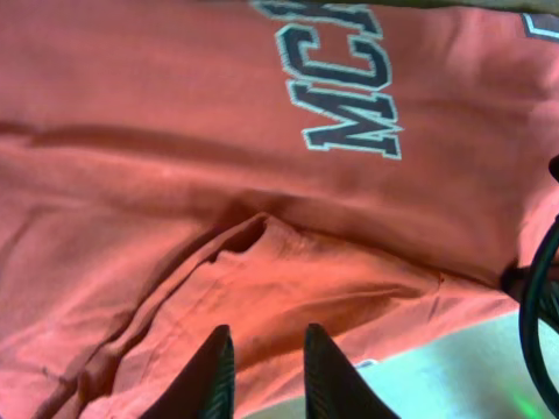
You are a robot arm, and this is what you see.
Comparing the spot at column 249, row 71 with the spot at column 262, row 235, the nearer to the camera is the spot at column 249, row 71.
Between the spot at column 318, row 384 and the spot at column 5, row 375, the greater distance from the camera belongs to the spot at column 5, row 375.
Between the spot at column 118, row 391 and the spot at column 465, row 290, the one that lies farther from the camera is the spot at column 465, row 290.
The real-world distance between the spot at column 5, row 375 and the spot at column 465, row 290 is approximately twenty-three centimetres.
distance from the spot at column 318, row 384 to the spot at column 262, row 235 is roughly ten centimetres
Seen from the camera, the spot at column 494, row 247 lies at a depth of twenty-two centimetres.
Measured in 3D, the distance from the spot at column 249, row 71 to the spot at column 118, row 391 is fifteen centimetres.
